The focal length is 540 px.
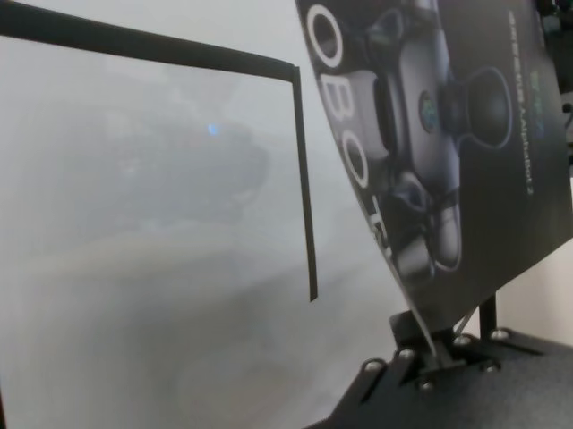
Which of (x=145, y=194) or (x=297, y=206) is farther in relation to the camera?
(x=297, y=206)

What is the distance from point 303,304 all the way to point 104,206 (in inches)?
9.08

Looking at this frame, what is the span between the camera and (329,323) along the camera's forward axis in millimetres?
506

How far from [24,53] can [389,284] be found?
1.655 ft

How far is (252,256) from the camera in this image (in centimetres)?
39.3

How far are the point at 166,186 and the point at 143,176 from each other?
0.061 feet

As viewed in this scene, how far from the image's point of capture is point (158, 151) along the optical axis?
11.94 inches

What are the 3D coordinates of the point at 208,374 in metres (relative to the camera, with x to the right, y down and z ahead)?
(-0.054, 0.096, 0.346)

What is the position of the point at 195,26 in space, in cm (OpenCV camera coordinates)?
(-5.9, -12.1, 33.0)

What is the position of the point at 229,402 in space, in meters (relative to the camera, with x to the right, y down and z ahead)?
(-0.043, 0.120, 0.365)

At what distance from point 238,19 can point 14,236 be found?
217 millimetres

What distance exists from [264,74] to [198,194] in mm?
120

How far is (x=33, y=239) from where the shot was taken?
0.237 metres

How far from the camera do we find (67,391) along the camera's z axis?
25.3 cm

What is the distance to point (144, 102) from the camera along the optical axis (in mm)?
294

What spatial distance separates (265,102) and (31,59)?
193 mm

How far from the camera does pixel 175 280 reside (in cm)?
31.7

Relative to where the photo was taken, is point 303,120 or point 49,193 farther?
point 303,120

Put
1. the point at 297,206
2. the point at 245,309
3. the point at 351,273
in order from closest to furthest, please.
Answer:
1. the point at 245,309
2. the point at 297,206
3. the point at 351,273

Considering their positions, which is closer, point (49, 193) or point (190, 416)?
point (49, 193)

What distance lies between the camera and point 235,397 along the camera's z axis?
0.372 m

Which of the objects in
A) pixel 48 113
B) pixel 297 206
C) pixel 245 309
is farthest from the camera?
pixel 297 206

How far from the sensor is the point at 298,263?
0.455 metres
